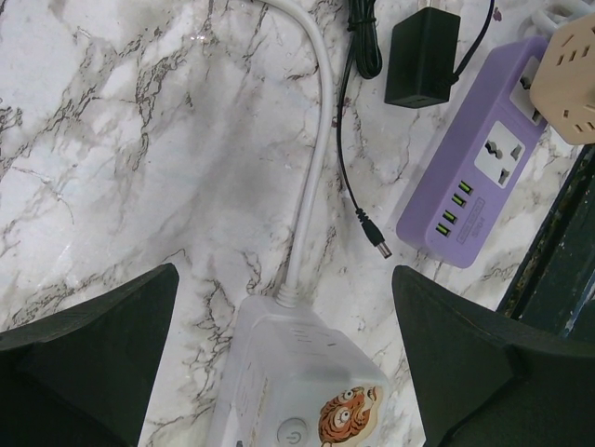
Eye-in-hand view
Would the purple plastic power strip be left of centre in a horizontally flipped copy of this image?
Yes
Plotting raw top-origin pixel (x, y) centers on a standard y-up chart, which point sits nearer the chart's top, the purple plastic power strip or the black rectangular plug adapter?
The purple plastic power strip
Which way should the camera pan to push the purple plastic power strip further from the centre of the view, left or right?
Left
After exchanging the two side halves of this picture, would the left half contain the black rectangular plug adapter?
Yes
